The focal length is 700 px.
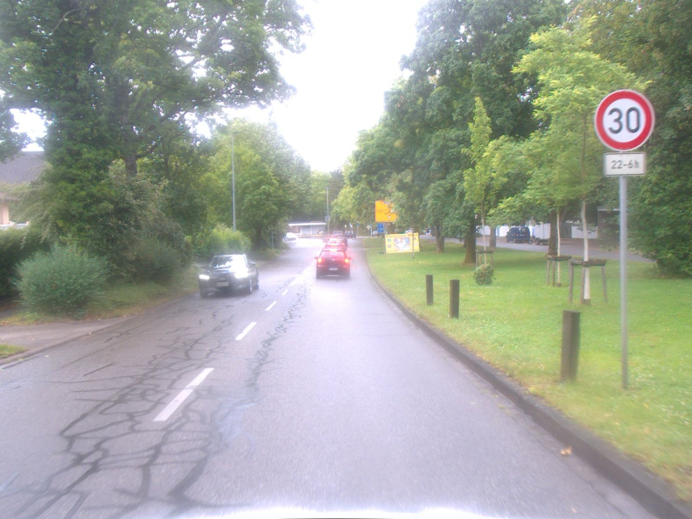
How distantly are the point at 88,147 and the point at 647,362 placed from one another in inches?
581

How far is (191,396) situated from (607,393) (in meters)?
4.18

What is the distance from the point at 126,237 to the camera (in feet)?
67.6

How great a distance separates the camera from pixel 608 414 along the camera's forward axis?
19.1ft

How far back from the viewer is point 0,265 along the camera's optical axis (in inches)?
813

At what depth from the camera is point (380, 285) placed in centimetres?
2912

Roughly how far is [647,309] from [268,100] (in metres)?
17.3

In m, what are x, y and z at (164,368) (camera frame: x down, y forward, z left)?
(1.40, 9.35, 2.45)

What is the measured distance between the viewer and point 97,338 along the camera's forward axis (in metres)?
13.7

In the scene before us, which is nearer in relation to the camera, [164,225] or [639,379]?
[639,379]

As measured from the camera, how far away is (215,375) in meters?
8.64

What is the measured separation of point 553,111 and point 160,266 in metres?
15.7

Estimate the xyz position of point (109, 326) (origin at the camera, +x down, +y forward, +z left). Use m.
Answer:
(1.49, 16.23, 5.54)

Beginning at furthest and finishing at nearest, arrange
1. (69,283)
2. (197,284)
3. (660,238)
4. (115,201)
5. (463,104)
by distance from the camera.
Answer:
(463,104), (197,284), (660,238), (115,201), (69,283)

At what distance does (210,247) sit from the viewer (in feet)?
134

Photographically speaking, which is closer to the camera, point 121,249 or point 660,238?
point 121,249

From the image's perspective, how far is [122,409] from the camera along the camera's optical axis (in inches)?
274

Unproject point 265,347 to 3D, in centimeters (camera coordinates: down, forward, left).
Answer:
(133, 1114, 129)

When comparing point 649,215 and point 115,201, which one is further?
point 649,215

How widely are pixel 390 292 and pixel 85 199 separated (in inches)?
397

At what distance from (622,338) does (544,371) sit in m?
4.26

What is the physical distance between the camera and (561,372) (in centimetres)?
779

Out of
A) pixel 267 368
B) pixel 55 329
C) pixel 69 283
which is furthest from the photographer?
pixel 69 283
